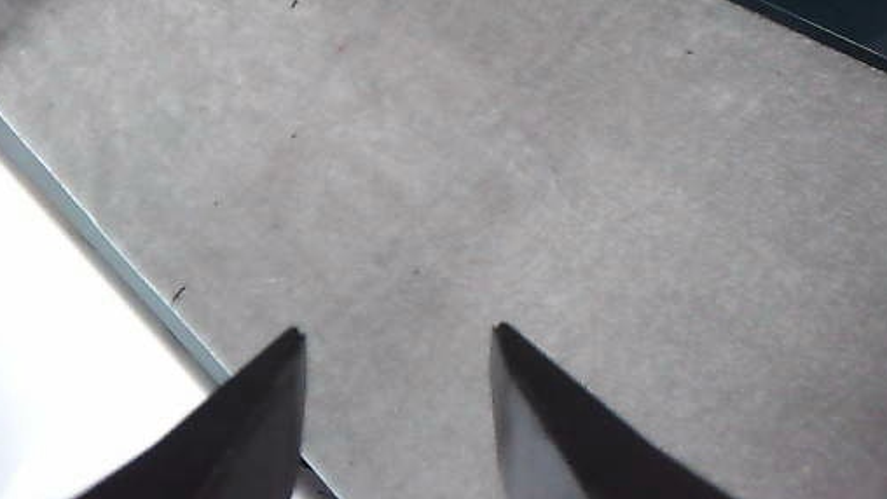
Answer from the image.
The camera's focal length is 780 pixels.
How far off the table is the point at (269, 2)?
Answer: 0 mm
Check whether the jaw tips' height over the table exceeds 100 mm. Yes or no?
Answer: Yes
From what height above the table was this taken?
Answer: 303 mm
